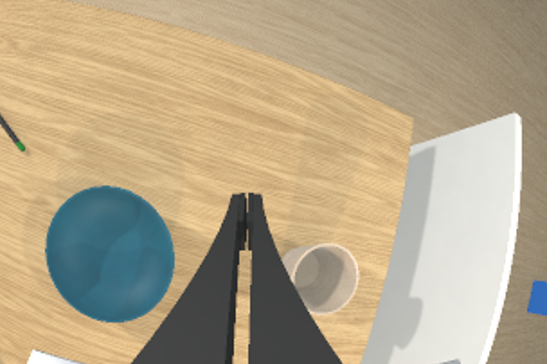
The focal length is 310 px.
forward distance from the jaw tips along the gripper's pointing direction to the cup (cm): 17.2
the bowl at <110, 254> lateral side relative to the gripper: left
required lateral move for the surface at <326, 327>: right
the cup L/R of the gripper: right
